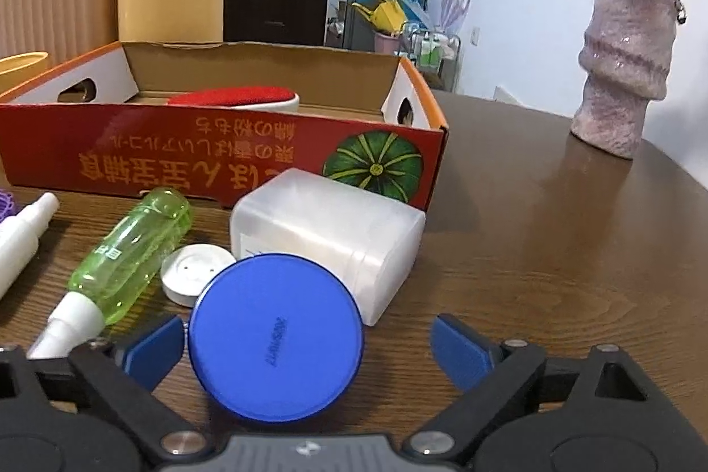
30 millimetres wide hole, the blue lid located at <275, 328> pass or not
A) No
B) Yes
A
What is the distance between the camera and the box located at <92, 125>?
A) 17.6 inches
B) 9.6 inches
B
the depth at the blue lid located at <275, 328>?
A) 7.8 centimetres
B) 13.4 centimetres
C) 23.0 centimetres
B
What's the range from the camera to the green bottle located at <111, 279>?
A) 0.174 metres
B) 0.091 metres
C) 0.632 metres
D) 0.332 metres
A
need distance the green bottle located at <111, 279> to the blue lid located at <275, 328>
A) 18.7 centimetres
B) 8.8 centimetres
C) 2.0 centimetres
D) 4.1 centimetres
B
